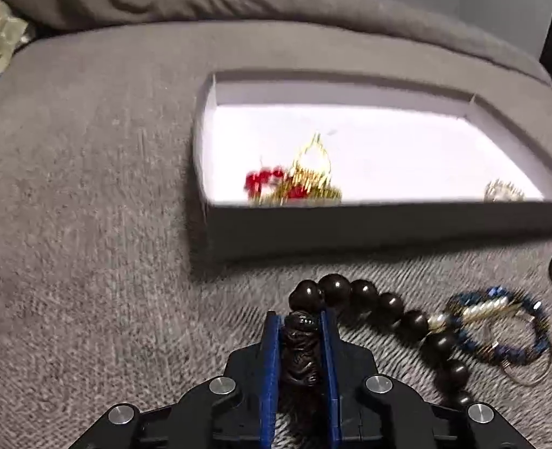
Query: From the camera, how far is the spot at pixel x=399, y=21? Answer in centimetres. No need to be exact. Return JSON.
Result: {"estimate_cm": 71}
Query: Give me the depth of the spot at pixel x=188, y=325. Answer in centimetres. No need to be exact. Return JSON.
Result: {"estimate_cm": 13}
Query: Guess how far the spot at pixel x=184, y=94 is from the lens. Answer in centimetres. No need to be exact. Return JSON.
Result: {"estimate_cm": 31}
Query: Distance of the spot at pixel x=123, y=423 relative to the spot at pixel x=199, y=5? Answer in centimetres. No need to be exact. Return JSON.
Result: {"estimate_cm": 81}
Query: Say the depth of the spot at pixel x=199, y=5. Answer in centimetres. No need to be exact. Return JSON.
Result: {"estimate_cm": 64}
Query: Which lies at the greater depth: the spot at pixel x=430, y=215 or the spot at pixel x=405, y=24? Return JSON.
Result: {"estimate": "spot at pixel x=405, y=24"}
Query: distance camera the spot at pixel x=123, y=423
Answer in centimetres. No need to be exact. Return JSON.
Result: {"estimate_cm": 6}
